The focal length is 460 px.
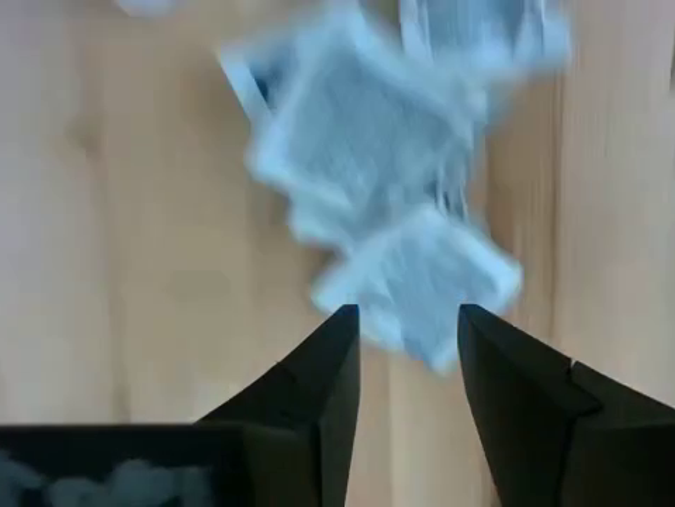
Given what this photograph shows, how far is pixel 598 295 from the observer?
0.15 m

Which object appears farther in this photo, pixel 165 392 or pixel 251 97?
pixel 165 392

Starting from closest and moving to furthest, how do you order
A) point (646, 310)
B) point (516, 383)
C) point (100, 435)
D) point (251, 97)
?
point (100, 435) → point (516, 383) → point (251, 97) → point (646, 310)

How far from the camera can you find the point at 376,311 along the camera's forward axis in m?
0.15

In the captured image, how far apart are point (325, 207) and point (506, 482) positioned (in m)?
0.09

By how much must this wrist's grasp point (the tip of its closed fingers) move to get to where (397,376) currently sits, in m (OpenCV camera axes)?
(0.001, 0.024, 0.050)

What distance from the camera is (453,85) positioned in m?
0.13

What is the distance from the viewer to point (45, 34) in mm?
141

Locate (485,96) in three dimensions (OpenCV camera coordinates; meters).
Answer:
(0.044, -0.047, 0.133)

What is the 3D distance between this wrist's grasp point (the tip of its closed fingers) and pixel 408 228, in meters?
0.04

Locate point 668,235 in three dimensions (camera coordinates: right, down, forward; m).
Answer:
(0.108, -0.006, 0.141)

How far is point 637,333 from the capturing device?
14.9cm

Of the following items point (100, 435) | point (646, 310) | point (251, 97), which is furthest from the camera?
point (646, 310)

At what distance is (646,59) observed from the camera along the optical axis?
0.13 meters

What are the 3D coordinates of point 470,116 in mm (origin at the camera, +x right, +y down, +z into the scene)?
(38, -39, 128)

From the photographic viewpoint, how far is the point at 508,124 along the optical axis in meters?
0.14

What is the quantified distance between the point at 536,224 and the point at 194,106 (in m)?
0.11

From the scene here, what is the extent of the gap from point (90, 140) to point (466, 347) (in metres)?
0.13

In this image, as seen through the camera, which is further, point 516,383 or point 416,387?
point 416,387

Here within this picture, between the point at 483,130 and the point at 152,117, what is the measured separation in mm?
100

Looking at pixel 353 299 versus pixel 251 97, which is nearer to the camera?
pixel 251 97

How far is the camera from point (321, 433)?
0.202 feet

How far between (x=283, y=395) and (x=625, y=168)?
5.14 inches

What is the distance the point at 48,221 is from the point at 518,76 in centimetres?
15.3

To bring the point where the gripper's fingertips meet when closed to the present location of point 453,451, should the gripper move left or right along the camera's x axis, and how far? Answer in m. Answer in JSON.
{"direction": "right", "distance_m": 0.022}

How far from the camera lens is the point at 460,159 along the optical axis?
0.13 meters

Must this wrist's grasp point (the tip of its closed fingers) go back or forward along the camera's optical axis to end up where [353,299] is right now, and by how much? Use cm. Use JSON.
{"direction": "forward", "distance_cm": 4.1}
